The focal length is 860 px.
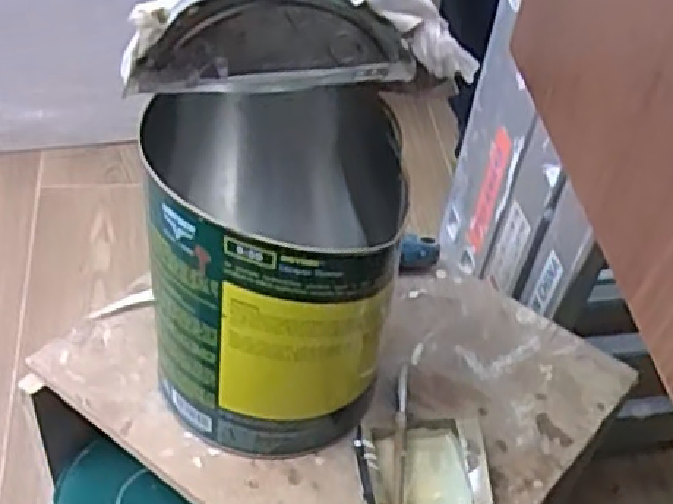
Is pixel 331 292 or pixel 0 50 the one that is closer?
pixel 331 292

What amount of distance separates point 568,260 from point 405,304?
0.134 m

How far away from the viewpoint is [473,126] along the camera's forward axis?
2.869 feet

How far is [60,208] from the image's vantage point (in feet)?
3.796

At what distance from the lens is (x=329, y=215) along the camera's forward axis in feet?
2.113

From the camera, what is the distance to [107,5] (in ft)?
3.714

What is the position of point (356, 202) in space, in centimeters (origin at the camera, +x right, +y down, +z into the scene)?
(1.3, -3.4, 63.7)

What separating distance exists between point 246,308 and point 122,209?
0.735 meters

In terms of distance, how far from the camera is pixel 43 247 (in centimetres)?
110.2

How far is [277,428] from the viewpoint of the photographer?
551 mm

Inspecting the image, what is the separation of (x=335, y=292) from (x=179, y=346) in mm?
129

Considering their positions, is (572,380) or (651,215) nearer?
(651,215)

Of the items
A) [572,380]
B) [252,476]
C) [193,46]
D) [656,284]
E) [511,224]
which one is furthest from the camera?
[511,224]

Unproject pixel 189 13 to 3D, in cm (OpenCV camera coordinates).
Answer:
(-7.0, -11.0, 41.6)

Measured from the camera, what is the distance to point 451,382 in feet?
2.096

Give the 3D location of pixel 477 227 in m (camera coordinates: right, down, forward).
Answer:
(0.137, -0.021, 0.859)

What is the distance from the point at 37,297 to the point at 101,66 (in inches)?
13.03

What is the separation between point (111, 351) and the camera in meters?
0.624

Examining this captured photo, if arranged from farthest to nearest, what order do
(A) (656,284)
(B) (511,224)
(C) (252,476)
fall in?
(B) (511,224)
(C) (252,476)
(A) (656,284)

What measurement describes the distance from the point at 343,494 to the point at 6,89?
836mm

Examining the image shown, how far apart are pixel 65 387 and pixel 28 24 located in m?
0.659

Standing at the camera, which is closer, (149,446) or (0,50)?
(149,446)

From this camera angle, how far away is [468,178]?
0.905m
